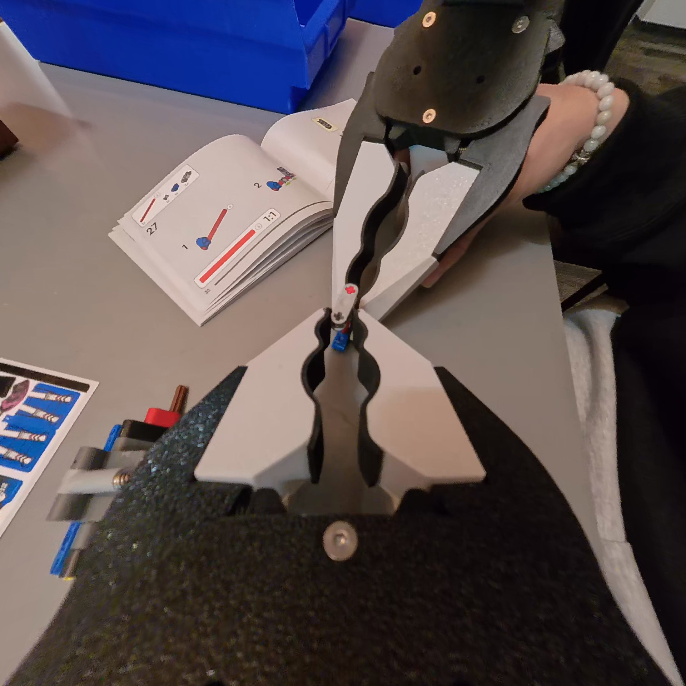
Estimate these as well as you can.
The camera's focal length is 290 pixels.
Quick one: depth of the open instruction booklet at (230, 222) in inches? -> 8 inches
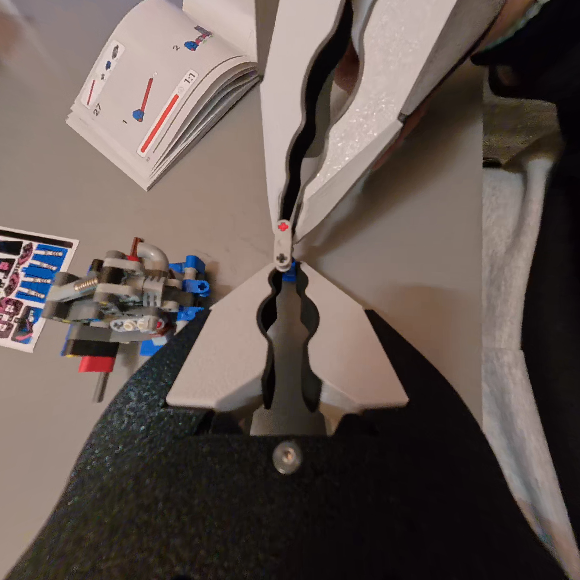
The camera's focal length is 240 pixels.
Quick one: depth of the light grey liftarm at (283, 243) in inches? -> 4 inches
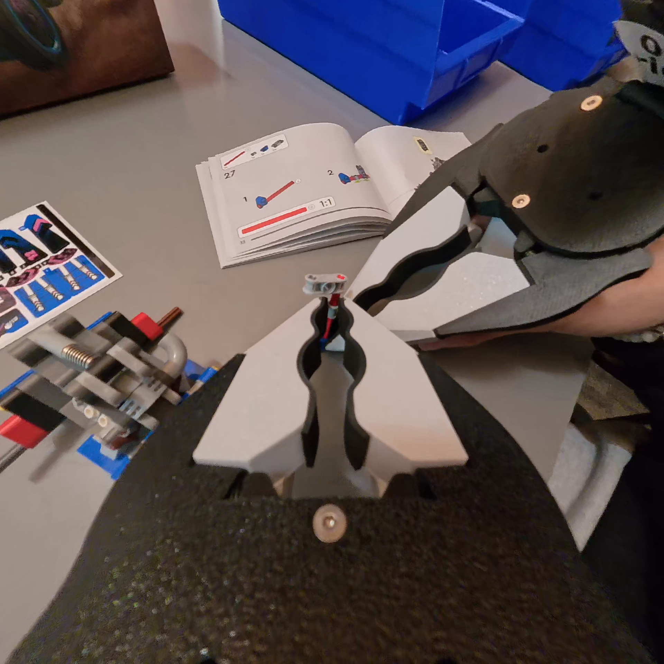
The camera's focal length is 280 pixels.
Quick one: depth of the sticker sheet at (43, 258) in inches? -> 7 inches
